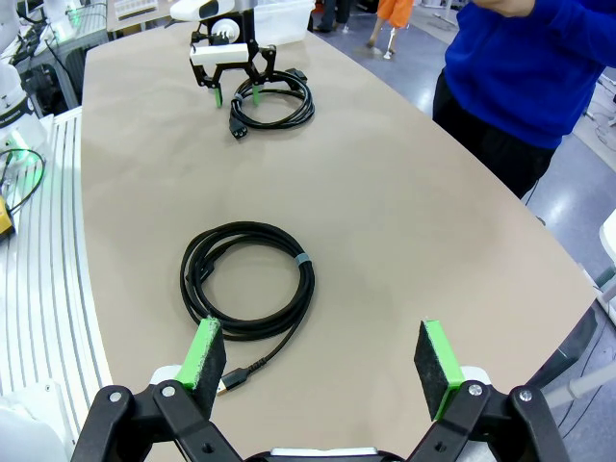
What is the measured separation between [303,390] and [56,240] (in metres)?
0.57

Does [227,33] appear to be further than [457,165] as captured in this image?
No

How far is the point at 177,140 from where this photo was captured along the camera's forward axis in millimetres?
513

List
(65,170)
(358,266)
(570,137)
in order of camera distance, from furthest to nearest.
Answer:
1. (570,137)
2. (65,170)
3. (358,266)

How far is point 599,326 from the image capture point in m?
1.28

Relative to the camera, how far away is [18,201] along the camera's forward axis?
2.005ft

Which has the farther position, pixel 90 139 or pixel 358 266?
pixel 90 139

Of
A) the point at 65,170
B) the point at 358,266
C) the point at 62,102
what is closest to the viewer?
the point at 358,266

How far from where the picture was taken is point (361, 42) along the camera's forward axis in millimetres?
3045

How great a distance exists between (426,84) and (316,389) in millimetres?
2859

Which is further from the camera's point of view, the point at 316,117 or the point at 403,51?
the point at 403,51

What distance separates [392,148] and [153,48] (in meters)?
0.69

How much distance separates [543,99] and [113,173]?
778mm

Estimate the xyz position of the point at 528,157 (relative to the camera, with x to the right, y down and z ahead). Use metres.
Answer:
(0.501, -0.185, 0.666)

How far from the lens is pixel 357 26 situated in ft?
11.06

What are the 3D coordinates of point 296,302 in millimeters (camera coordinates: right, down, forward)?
(-12, 64, 344)

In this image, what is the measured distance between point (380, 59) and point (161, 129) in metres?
2.85

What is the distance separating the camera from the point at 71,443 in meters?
0.35

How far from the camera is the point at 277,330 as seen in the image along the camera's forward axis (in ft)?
1.09

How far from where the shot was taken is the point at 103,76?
66.6cm

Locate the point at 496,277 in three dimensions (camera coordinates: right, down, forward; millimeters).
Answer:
(235, 49, 391)

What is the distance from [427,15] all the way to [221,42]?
16.299 ft

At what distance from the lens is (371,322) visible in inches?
13.81
